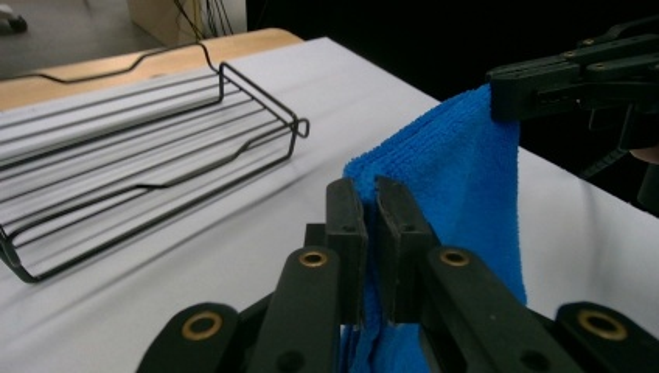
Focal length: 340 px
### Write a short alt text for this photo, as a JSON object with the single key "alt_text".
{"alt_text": "Black robot grippers holding a cloth above a white tabletop, next to a wire rack"}

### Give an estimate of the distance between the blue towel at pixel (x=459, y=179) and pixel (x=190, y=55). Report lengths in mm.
413mm

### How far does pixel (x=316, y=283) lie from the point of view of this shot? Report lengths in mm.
62mm

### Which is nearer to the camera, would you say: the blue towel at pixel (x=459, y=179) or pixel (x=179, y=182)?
The blue towel at pixel (x=459, y=179)

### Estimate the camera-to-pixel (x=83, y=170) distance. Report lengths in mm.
251mm

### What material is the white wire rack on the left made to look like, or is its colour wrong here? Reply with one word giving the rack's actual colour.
Black

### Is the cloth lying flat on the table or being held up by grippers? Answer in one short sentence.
The cloth is being held up by grippers.

